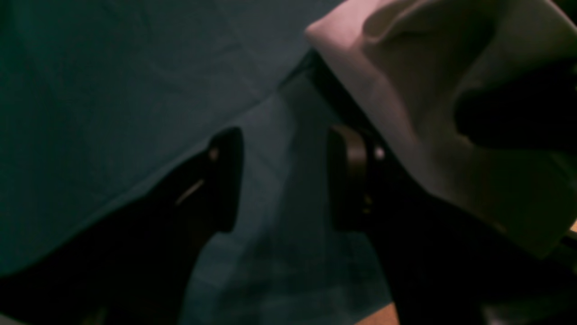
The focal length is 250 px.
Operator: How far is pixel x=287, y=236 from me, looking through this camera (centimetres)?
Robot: 17.2 cm.
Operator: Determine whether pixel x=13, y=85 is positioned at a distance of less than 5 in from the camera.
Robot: no
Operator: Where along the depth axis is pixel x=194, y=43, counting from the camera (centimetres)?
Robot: Roughly 16.2 cm.
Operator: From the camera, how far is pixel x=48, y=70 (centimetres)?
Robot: I'd estimate 17.1 cm.
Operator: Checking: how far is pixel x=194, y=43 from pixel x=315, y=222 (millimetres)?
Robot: 145 mm or so.
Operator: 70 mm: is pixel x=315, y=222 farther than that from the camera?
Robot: yes
